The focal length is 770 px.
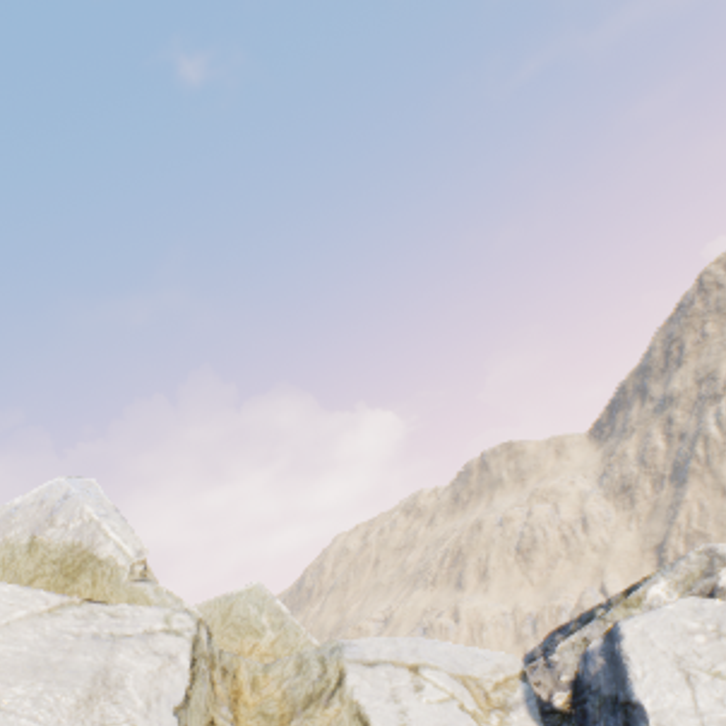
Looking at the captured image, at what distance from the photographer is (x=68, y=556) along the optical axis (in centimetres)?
1098

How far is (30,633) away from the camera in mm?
8531

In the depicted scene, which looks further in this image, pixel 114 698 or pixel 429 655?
pixel 429 655

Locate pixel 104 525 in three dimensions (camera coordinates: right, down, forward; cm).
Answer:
(-412, 261, 1146)

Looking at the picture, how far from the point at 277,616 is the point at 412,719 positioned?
7.16 m

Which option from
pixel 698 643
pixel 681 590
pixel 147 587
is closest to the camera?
pixel 698 643

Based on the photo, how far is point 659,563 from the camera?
71752mm

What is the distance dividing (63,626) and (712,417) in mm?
81231

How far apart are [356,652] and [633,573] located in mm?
68898

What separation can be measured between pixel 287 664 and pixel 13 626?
164 inches

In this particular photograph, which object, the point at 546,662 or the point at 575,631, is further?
the point at 575,631

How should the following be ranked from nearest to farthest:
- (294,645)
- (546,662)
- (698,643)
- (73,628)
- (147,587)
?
1. (73,628)
2. (698,643)
3. (147,587)
4. (546,662)
5. (294,645)

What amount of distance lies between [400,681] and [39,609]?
5.15 m

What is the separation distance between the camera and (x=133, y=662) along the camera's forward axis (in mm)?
8866

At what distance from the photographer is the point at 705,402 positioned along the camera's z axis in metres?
85.0

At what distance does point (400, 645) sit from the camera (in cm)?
1164

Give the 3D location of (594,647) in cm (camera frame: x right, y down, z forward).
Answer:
(307, 398, 1089)

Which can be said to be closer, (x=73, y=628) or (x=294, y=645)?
(x=73, y=628)

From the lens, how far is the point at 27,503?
11.7 meters

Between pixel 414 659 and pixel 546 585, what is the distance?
2968 inches

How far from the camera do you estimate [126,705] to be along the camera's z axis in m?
8.08

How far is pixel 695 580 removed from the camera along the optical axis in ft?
37.3

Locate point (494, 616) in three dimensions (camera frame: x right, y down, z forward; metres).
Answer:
(12.84, 26.68, 80.51)
